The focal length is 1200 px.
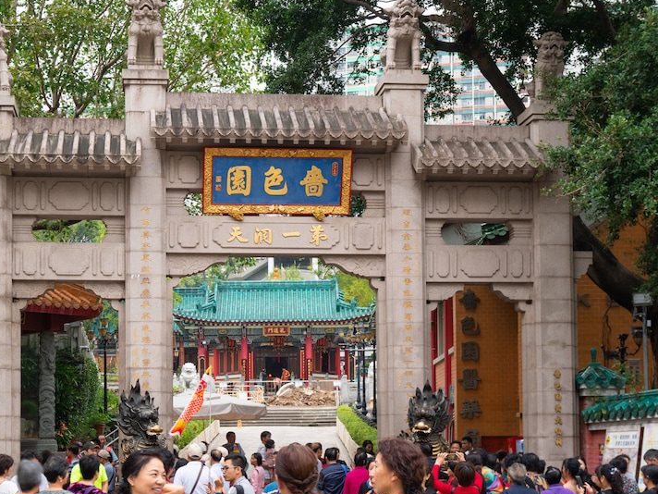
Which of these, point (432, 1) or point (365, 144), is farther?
point (432, 1)

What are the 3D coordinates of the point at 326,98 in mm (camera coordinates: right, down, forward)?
(-34, -2162, 17526)

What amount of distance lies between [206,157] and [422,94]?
3.32 m

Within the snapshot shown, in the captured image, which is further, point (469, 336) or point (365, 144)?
point (469, 336)

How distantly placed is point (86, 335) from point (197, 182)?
19.4 m

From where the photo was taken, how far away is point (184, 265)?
1675cm

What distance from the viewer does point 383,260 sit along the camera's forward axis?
17074mm

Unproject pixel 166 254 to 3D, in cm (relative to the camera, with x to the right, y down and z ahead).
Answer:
(-226, 11, 1666)

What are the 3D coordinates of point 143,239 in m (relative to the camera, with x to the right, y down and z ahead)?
(-2.56, -0.11, 16.53)

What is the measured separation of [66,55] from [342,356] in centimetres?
2722

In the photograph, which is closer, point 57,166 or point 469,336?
point 57,166

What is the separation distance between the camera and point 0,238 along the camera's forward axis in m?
16.2

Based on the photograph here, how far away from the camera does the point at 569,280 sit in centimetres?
1724

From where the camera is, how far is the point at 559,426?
672 inches

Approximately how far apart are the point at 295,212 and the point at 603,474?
8.24 metres

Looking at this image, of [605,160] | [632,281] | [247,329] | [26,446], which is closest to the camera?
[605,160]

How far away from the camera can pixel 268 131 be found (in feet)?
53.6

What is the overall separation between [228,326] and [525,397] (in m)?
29.3

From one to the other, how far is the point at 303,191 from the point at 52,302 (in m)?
6.42

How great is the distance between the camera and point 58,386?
2704 cm

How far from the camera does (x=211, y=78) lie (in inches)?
977

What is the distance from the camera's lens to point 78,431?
26814 mm

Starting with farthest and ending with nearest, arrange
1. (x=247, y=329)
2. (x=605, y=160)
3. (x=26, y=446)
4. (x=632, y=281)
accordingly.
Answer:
(x=247, y=329), (x=26, y=446), (x=632, y=281), (x=605, y=160)
